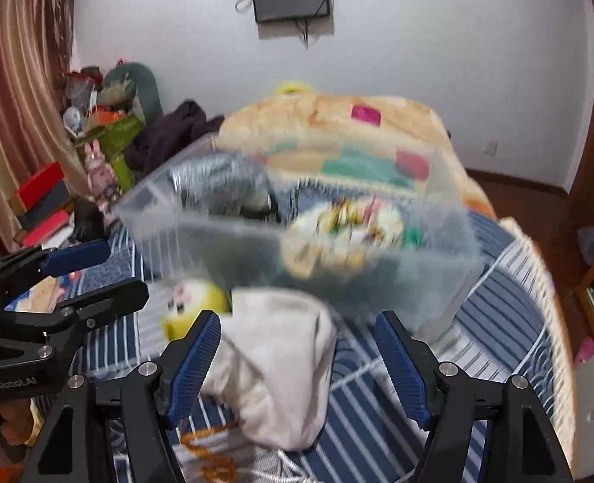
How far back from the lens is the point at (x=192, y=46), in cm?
Approximately 121.1 cm.

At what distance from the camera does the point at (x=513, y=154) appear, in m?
Approximately 1.285 m.

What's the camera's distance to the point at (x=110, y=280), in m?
Approximately 0.218 m.

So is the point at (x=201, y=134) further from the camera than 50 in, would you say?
No.

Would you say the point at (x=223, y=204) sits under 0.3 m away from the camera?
Yes.

